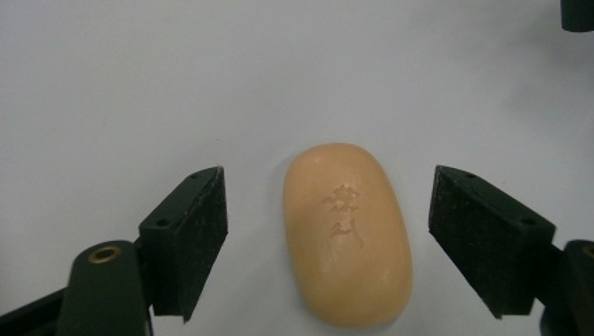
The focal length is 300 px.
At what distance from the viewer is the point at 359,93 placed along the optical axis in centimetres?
20.5

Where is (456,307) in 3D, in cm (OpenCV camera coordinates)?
(7.6, 6.6, 14.3)

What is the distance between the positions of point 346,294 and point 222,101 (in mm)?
145

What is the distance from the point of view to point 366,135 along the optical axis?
0.189 m

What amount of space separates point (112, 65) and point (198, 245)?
0.690ft

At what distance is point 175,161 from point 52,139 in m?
0.088

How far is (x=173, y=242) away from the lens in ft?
0.217

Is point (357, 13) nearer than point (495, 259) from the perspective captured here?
No

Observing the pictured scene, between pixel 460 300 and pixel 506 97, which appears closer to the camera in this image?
pixel 460 300

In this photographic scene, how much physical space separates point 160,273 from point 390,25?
0.238 m

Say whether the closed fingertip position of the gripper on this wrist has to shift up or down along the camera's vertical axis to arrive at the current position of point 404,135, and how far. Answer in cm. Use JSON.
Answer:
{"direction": "up", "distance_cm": 2.7}

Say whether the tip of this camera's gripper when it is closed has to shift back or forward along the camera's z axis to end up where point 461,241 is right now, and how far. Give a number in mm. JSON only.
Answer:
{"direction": "back", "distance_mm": 28}

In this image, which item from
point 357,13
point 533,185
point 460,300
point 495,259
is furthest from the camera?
point 357,13

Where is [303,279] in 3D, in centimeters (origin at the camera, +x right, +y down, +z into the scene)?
(0.3, 5.0, 13.5)

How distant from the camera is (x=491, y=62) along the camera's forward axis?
213mm

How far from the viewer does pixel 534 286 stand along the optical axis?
0.224 ft

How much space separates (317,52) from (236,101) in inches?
2.83

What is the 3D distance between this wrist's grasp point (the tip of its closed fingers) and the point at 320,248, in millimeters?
37

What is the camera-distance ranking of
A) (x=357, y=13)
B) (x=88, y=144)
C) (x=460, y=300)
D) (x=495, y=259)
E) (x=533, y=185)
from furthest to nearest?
(x=357, y=13), (x=88, y=144), (x=533, y=185), (x=460, y=300), (x=495, y=259)

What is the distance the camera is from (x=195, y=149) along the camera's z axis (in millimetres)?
189

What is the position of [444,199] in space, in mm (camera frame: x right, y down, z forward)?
(45, 10, 92)

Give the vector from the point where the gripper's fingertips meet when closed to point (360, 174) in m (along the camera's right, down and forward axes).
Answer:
(0.022, -0.003, 0.040)

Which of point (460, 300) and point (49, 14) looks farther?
point (49, 14)

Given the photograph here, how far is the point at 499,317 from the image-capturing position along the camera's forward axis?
0.072m

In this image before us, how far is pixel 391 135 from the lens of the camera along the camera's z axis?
0.188 metres

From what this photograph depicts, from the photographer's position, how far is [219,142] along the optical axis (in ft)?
0.626

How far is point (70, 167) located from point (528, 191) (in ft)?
0.890
